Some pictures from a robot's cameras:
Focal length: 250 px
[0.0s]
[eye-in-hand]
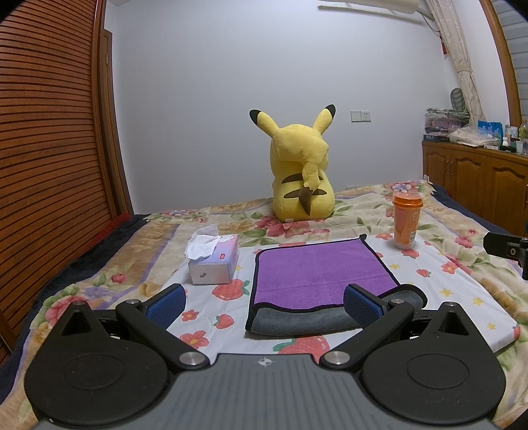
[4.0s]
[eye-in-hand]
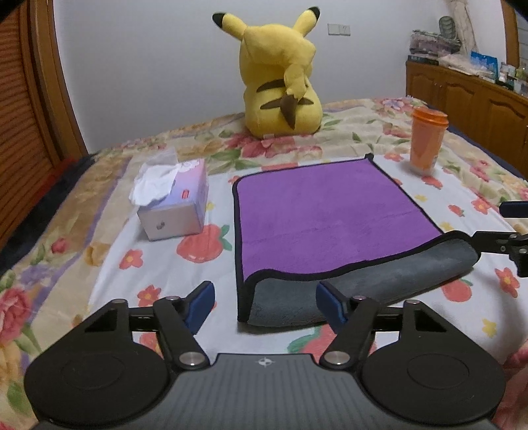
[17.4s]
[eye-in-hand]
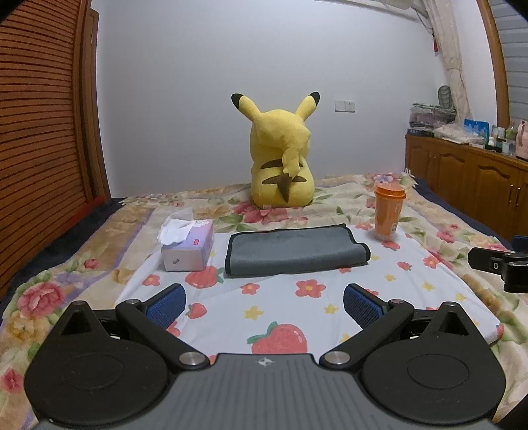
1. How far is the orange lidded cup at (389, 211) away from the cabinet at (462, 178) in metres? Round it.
1.2
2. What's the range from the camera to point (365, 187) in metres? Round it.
1.1
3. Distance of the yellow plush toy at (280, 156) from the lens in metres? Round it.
0.8
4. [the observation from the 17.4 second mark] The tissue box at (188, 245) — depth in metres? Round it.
0.5
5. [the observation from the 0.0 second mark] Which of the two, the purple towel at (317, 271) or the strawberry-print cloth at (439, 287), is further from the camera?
purple towel
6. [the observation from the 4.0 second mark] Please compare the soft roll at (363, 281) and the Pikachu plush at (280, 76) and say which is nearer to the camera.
soft roll
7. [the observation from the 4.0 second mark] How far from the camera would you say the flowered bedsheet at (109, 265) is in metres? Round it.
0.3
